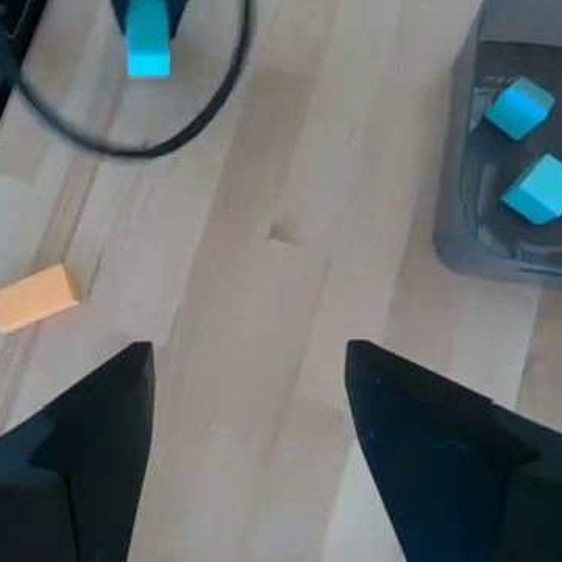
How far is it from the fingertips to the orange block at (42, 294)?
Approx. 292 mm.
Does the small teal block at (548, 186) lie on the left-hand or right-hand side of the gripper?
Right.
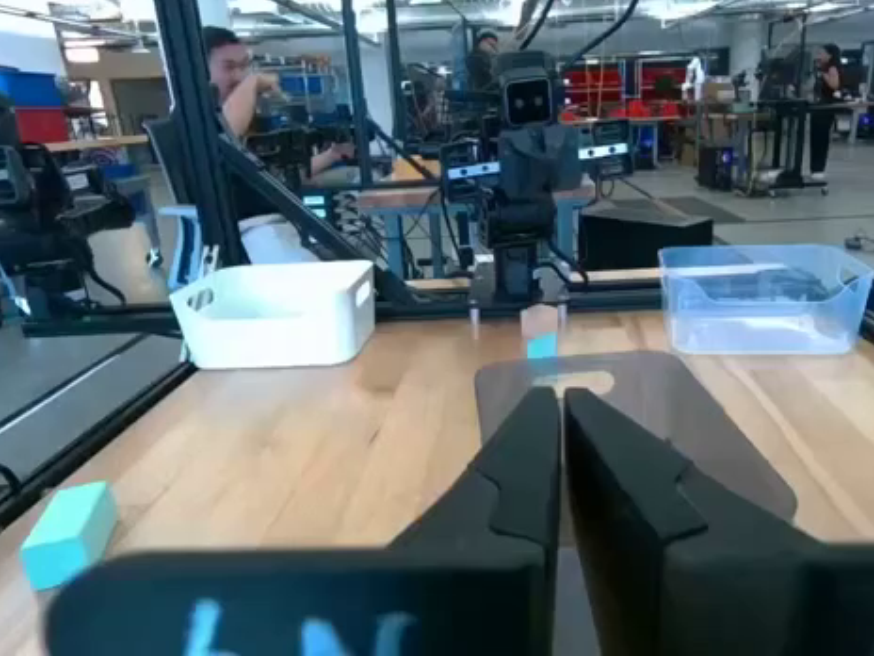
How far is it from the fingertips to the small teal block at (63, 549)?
Approx. 388 mm.
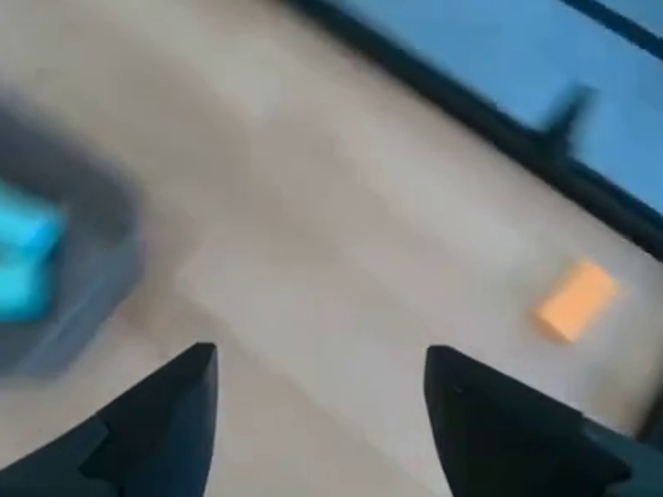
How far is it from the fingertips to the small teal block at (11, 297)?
Approx. 303 mm.
